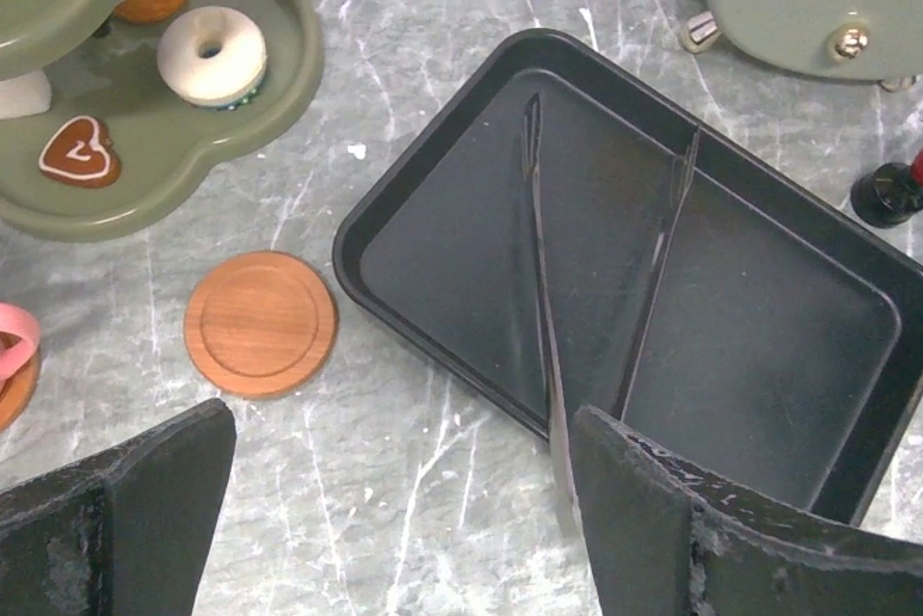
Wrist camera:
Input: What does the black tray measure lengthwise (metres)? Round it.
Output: 0.34
